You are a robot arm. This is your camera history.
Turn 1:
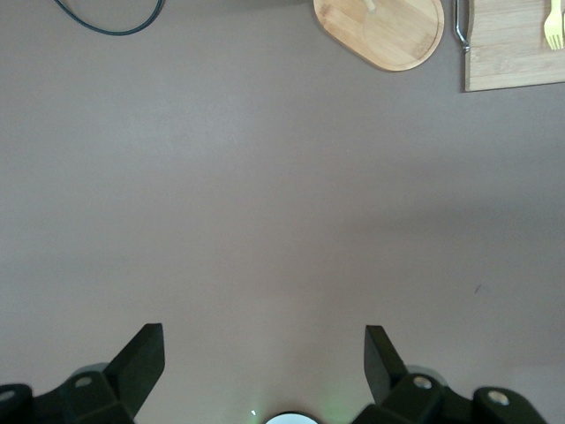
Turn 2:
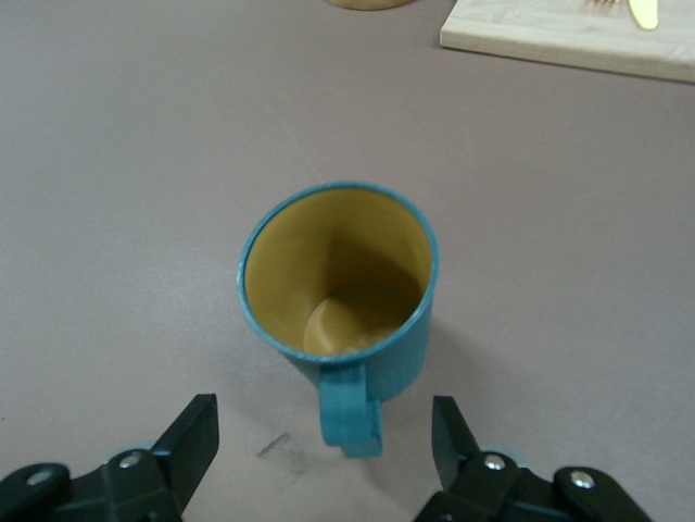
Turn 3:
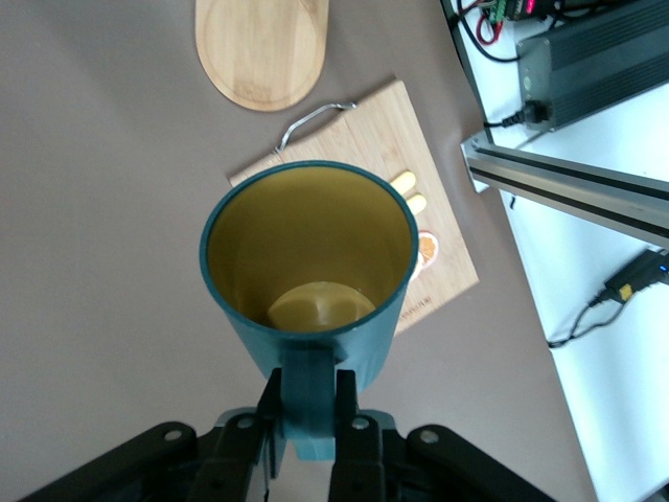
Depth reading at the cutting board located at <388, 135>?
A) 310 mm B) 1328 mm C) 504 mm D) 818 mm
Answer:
C) 504 mm
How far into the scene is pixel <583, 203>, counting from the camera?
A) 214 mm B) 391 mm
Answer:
B) 391 mm
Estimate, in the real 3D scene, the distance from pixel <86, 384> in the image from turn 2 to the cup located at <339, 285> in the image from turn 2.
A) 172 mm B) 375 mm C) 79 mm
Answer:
A) 172 mm
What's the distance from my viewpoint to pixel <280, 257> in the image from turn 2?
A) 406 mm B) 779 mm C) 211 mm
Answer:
C) 211 mm
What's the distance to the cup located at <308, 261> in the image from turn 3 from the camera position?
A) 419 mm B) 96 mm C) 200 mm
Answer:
C) 200 mm
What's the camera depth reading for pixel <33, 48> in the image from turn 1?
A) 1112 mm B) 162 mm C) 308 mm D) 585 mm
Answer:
D) 585 mm
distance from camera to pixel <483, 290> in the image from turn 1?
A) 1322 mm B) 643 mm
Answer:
B) 643 mm
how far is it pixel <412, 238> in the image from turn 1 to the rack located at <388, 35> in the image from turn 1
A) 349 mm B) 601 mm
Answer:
A) 349 mm
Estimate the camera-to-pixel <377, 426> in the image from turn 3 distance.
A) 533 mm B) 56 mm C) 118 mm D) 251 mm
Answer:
C) 118 mm
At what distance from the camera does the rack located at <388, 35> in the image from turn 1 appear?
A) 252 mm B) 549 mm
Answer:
B) 549 mm
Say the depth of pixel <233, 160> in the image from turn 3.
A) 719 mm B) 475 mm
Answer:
B) 475 mm
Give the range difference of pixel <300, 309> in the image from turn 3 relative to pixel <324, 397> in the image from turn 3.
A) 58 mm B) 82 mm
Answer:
B) 82 mm
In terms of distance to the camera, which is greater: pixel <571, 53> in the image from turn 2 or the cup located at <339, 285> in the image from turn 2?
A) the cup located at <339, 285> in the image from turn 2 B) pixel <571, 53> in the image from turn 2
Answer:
B) pixel <571, 53> in the image from turn 2
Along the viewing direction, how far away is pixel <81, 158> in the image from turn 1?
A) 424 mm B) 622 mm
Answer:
B) 622 mm
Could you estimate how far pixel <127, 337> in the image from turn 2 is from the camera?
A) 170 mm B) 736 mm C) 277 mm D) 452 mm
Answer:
C) 277 mm
